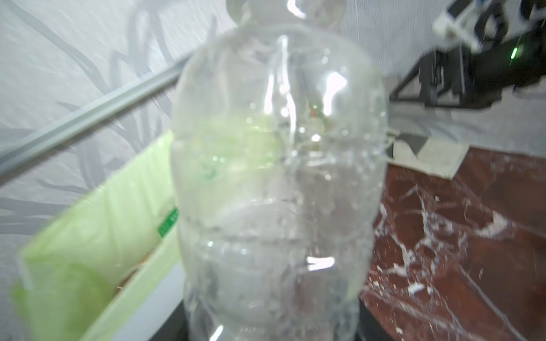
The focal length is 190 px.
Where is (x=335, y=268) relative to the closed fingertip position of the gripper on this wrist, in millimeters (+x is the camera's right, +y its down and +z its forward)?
(113, 111, 241)

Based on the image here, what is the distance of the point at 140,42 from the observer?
457 mm

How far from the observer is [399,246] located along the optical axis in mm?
389

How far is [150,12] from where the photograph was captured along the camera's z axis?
0.453 metres

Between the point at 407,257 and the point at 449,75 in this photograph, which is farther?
the point at 407,257

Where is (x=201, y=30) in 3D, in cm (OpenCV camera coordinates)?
(-19.7, -36.4, 53.5)

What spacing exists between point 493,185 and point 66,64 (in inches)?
36.36

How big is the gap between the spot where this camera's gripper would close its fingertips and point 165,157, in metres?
0.327

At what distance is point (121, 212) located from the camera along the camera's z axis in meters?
0.296

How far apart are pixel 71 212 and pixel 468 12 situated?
605 millimetres

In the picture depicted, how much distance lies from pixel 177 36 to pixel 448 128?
31.26 inches

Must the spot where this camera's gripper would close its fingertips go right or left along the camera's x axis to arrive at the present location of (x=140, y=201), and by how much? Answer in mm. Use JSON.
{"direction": "left", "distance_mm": 218}

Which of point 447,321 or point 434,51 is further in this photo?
point 447,321

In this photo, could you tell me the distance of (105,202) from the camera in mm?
280

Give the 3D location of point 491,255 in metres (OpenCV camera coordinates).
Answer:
(0.382, 0.140, 0.332)

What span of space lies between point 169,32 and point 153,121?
0.217m

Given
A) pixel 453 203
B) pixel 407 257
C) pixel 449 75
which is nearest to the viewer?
pixel 449 75

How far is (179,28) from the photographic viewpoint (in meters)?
0.499

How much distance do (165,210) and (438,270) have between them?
50.5cm

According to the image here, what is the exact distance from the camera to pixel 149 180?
1.078 feet

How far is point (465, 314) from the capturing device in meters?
0.296

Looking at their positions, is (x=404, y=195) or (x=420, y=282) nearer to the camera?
(x=420, y=282)

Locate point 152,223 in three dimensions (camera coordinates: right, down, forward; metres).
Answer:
(-0.209, 0.088, 0.335)

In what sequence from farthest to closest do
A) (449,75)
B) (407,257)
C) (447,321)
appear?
(407,257) > (447,321) > (449,75)

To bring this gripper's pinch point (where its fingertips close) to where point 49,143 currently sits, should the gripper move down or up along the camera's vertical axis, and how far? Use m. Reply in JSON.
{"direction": "up", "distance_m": 0.101}

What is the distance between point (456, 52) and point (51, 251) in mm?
570

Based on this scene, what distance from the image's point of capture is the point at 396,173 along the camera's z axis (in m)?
0.507
